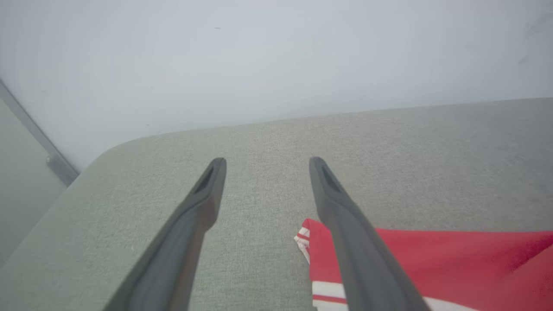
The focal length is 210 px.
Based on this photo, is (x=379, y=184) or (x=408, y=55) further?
(x=408, y=55)

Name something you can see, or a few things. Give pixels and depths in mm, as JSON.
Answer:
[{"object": "metal strip", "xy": [61, 169], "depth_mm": 684}, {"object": "garment", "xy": [432, 259], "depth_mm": 185}]

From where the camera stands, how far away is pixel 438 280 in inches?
6.86

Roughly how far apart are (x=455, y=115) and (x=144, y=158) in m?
0.600

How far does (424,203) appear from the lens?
243 millimetres

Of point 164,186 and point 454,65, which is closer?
point 164,186

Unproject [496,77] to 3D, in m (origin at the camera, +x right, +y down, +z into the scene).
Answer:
(0.660, -0.212, 0.594)

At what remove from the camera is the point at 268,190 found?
0.928 feet

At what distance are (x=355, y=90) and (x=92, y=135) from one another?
827 millimetres

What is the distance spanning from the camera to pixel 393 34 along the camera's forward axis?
0.513 meters

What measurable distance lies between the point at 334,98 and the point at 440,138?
320mm

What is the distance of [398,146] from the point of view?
32.8 centimetres

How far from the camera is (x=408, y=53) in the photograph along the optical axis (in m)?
0.543

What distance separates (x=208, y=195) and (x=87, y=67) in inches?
26.87

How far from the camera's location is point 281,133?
1.321ft

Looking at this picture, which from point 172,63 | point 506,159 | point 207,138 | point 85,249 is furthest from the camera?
point 172,63

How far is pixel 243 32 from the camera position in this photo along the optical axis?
1.621 feet

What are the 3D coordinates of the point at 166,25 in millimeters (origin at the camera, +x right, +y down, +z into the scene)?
(-257, -286, 476)
